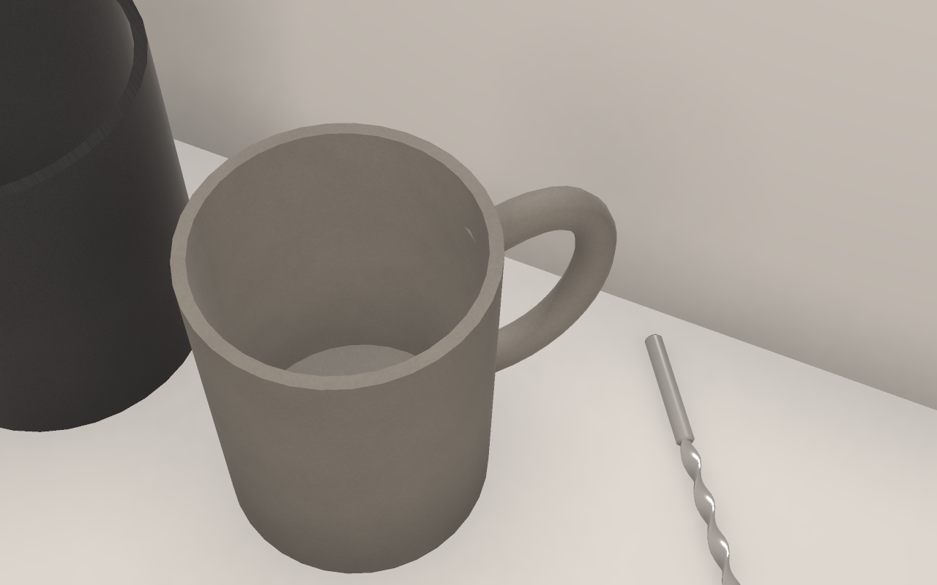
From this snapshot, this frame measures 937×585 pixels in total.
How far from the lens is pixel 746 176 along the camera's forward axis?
29.4cm

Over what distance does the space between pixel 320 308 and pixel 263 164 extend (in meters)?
0.062

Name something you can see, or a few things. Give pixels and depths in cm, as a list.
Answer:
- mug (357, 297): 31.8 cm

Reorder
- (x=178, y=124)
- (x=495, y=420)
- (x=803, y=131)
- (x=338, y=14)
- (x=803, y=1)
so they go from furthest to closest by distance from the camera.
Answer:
(x=178, y=124), (x=495, y=420), (x=338, y=14), (x=803, y=131), (x=803, y=1)

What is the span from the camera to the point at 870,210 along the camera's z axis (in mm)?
286

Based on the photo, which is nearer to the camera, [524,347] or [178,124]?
[524,347]

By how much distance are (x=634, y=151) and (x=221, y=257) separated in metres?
0.103

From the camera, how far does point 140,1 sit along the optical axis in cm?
33.6

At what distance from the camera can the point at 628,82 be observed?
286mm

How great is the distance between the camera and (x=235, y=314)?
29.1 cm

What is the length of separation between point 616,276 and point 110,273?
137mm

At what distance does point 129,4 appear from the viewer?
0.283 metres

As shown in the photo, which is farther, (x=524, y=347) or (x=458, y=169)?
(x=524, y=347)

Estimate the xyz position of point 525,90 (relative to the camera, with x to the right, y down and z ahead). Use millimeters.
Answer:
(14, -49, 302)

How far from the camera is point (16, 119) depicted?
1.106ft

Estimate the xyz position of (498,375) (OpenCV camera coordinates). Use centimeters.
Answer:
(0.8, 2.3, 33.6)

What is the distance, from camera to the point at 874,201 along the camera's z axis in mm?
283

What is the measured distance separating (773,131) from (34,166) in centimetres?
20.6
